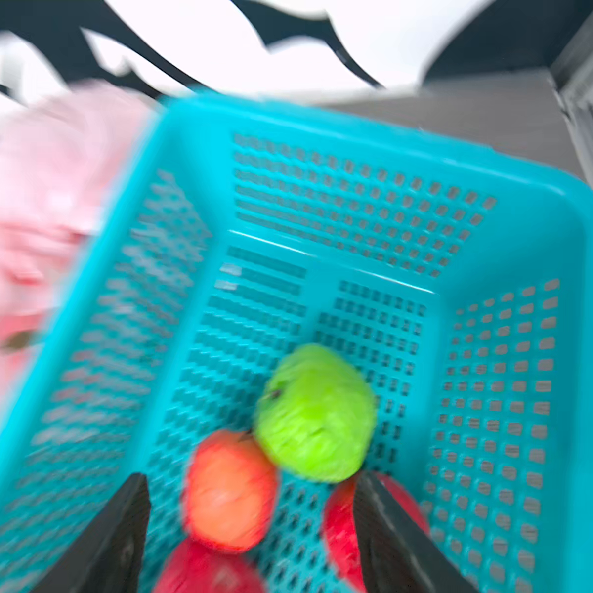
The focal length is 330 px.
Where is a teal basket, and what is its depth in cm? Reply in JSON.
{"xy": [298, 225], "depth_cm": 28.2}
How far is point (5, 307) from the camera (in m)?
0.198
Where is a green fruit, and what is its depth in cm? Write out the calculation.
Position in the image: (315, 414)
Edges: (264, 390), (370, 438)
Size in the image = sqrt((370 - 264)^2 + (438 - 390)^2) = 116 px
Physical size: about 7.0 cm
Depth = focal length * physical size / size in the image = 330 * 7.0 / 116 = 19.9 cm
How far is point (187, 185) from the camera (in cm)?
24.5
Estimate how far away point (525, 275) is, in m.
0.199
